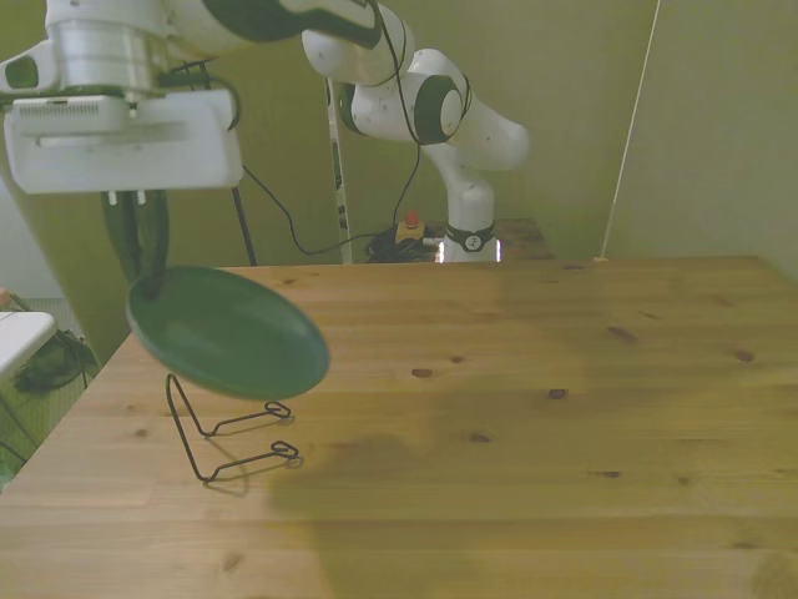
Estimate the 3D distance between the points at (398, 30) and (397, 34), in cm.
0.7
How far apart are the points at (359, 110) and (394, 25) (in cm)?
15.6
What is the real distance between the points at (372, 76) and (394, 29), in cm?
6.7
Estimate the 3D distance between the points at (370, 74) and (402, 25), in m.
0.08
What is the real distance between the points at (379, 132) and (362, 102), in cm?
5.4
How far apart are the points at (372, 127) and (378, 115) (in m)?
0.03
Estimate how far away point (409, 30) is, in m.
0.71
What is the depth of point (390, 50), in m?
0.67
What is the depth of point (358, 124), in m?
0.82
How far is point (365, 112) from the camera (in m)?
0.79
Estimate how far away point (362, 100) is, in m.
0.78
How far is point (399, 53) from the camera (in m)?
0.69
